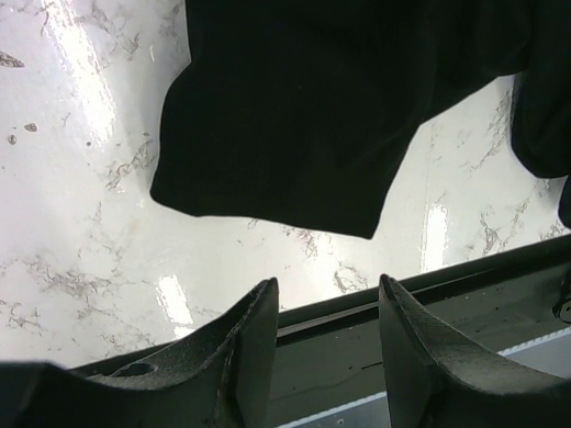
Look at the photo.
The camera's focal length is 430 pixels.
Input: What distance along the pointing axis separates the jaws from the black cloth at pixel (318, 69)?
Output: The black cloth at pixel (318, 69) is 11.8cm ahead.
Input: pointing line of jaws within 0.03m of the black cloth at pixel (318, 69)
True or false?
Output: true
